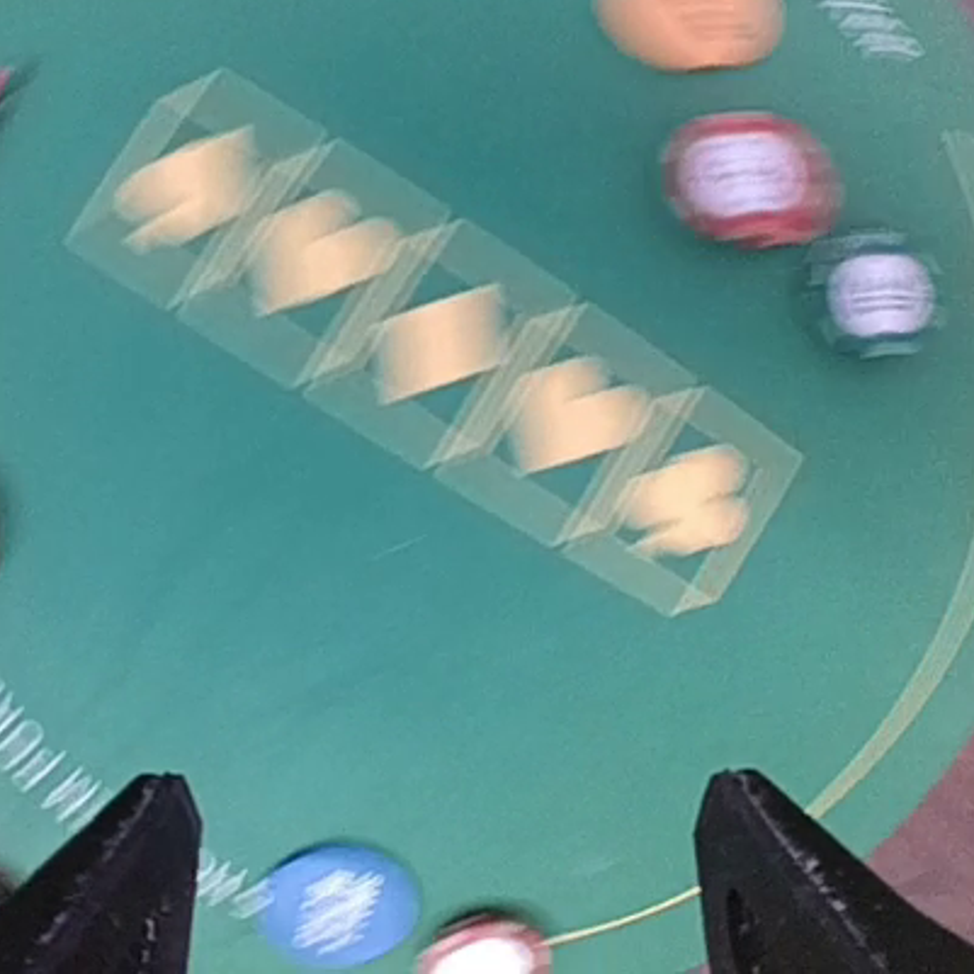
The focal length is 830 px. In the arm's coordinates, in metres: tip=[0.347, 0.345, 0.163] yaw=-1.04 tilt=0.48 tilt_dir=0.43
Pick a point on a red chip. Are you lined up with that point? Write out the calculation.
Red chip: pixel (749, 178)
Spot straight below the gripper: (422, 602)
Error right in the picture: about 0.102 m
Error up in the picture: about 0.124 m
Picture right, in the arm's axes = (cos(yaw), sin(yaw)) = (cos(-1.04), sin(-1.04)) = (0.506, -0.862)
Picture up, in the arm's axes = (-sin(yaw), cos(yaw)) = (0.862, 0.506)
Move = error right * picture right + error up * picture up = 0.102 * (0.506, -0.862) + 0.124 * (0.862, 0.506) = (0.159, -0.025) m
Target = tip + move = (0.347, 0.345) + (0.159, -0.025) = (0.506, 0.320) m
Distance to move = sqrt(0.159^2 + (-0.025)^2) = 0.161 m
Lined up (within 0.02 m)? 0.161 >= 0.02, so no
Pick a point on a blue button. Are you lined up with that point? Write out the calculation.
Blue button: pixel (343, 902)
Spot straight below the gripper: (422, 602)
Error right in the picture: about -0.028 m
Error up in the picture: about -0.104 m
Picture right, in the arm's axes = (cos(yaw), sin(yaw)) = (cos(-1.04), sin(-1.04)) = (0.506, -0.862)
Picture up, in the arm's axes = (-sin(yaw), cos(yaw)) = (0.862, 0.506)
Move = error right * picture right + error up * picture up = -0.028 * (0.506, -0.862) + (-0.104) * (0.862, 0.506) = (-0.104, -0.028) m
Target = tip + move = (0.347, 0.345) + (-0.104, -0.028) = (0.243, 0.317) m
Distance to move = sqrt((-0.104)^2 + (-0.028)^2) = 0.108 m
Lined up (within 0.02 m)? 0.108 >= 0.02, so no
